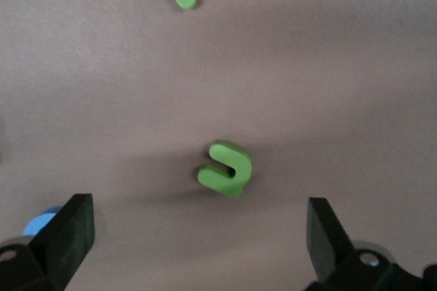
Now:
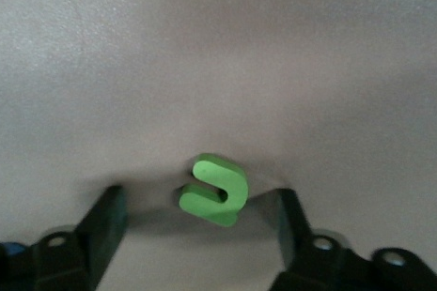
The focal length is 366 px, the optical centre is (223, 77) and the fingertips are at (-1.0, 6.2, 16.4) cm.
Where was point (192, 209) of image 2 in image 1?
[208, 182]
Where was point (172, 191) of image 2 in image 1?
[191, 167]
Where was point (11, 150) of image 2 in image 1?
[69, 133]
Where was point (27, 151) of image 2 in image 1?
[81, 134]
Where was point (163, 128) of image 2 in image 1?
[187, 119]
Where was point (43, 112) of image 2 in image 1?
[95, 104]
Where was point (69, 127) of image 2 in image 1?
[114, 116]
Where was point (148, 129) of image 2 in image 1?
[176, 119]
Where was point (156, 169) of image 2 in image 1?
[180, 150]
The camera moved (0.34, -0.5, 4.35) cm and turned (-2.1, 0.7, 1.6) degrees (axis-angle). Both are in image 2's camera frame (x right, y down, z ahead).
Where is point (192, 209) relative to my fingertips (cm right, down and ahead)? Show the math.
In image 1: (208, 182)
Lens distortion: small
Corrected for the turn = (208, 182) rotated by (2.1, -0.7, -1.6) degrees = (206, 168)
Parallax in y = 168 - 209 = -41 px
Pixels from centre = 168 - 77 = 91 px
Depth = (focal length * move down - pixels from centre * move ahead) / parallax = (366 * (-0.5) - 91 * 4.35) / (-41) = (-183 - 395.85) / (-41) = -578.85 / (-41) = 14.1 cm
Right of the camera = (x - centre x) * depth / focal length = (192 - 223) * 14.1 / 366 = -1.2 cm
Down from the camera = (y - centre y) * depth / focal length = (209 - 77) * 14.1 / 366 = 5.1 cm
Offset = (right, down, depth) - fingertips = (-1.2, 5.1, 14.1) - (-1.0, 6.2, 16.4) = (-0.2, -1.1, -2.3) cm
Would closing now pinch that exact spot? maybe
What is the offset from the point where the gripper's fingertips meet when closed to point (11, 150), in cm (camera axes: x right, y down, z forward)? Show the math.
In image 1: (69, 133)
Lens distortion: small
Corrected for the turn = (69, 133) rotated by (2.1, -0.7, -1.6) degrees = (66, 124)
Parallax in x = 66 - 11 = 55 px
Pixels from centre = 66 - 223 = -157 px
Depth = (focal length * move right - pixels from centre * move ahead) / parallax = (366 * 0.34 - (-157) * 4.35) / 55 = (124.44 - (-682.95)) / 55 = 807.39 / 55 = 14.7 cm
Right of the camera = (x - centre x) * depth / focal length = (11 - 223) * 14.7 / 366 = -8.5 cm
Down from the camera = (y - centre y) * depth / focal length = (150 - 77) * 14.7 / 366 = 2.9 cm
Offset = (right, down, depth) - fingertips = (-8.5, 2.9, 14.7) - (-1.0, 6.2, 16.4) = (-7.5, -3.3, -1.7) cm
Would closing now pinch that exact spot? no
